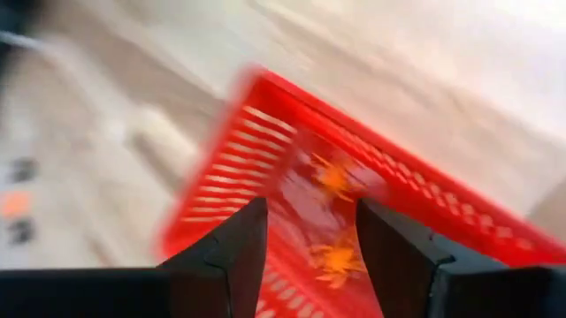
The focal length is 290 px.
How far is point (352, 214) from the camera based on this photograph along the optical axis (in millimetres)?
165

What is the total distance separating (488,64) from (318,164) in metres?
0.10

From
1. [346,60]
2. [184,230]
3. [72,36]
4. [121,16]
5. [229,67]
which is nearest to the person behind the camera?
[184,230]

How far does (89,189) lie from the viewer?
26.7cm

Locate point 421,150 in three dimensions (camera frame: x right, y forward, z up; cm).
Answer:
(7.3, 15.7, 0.4)

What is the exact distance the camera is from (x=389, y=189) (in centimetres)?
15.7

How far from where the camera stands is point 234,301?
64mm

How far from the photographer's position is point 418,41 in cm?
16.0

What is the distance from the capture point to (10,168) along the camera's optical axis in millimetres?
325

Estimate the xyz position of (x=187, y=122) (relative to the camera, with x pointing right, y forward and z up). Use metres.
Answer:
(-0.079, 0.224, 0.028)

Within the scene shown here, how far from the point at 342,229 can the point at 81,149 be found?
0.26m

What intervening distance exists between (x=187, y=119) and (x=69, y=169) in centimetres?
15.6

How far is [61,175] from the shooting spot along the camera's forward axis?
0.937 ft

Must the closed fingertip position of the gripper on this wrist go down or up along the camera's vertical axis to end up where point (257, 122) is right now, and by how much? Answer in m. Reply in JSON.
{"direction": "up", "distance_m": 0.039}

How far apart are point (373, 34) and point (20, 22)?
378mm

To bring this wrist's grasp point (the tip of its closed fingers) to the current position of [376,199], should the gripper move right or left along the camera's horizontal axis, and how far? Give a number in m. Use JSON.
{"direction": "right", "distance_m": 0.038}

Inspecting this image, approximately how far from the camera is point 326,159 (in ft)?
0.56

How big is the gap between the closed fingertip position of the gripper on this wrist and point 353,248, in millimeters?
70

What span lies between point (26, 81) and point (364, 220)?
40.6 centimetres

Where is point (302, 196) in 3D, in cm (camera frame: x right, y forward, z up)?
(0.9, 17.6, -2.3)

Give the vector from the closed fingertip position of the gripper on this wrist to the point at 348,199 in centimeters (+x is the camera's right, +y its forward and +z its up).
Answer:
(2.4, 5.6, -0.5)

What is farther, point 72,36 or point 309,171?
point 72,36

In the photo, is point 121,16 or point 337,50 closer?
point 337,50

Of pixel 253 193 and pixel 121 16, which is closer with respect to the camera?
pixel 253 193

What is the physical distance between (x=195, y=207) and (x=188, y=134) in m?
0.08

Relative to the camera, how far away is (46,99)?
30.3 cm

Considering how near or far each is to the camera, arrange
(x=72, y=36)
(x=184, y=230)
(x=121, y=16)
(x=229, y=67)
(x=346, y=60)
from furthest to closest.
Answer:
(x=72, y=36) > (x=121, y=16) > (x=229, y=67) > (x=346, y=60) > (x=184, y=230)
